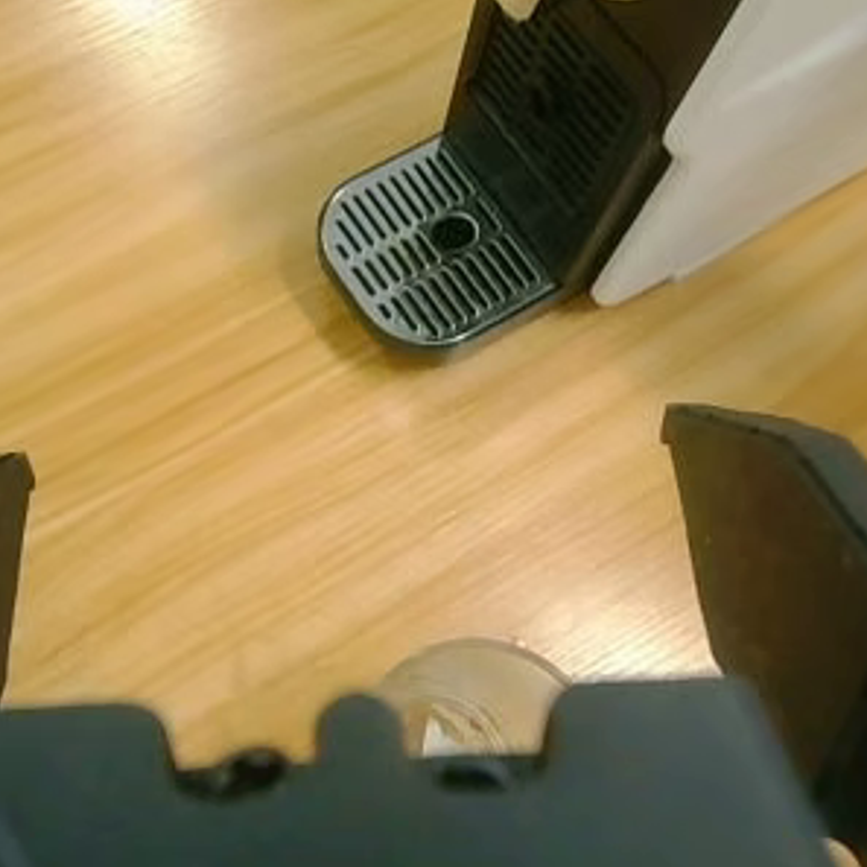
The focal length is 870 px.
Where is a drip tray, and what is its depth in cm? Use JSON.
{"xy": [436, 267], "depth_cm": 34.3}
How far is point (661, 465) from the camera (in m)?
0.354
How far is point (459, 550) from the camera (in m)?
0.337
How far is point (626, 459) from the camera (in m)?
0.354
